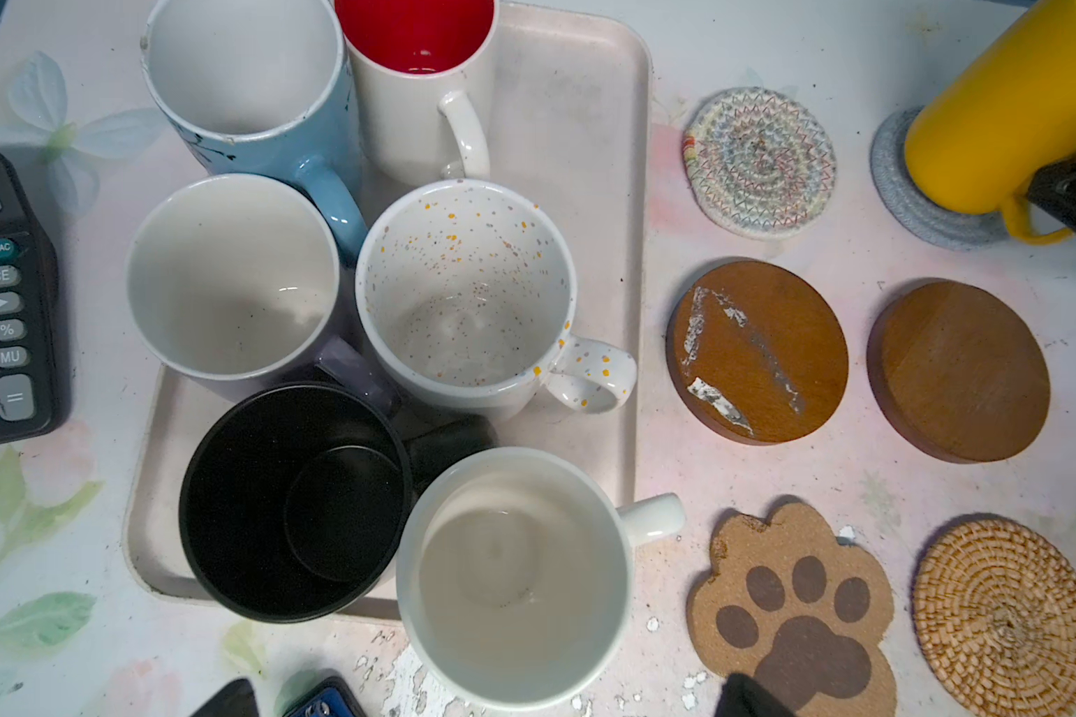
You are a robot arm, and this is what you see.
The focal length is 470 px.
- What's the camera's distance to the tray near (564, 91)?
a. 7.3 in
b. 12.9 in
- b
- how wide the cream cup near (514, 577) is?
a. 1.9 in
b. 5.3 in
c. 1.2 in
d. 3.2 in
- d
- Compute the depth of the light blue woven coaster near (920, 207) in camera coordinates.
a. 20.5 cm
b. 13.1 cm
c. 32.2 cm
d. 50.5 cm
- c
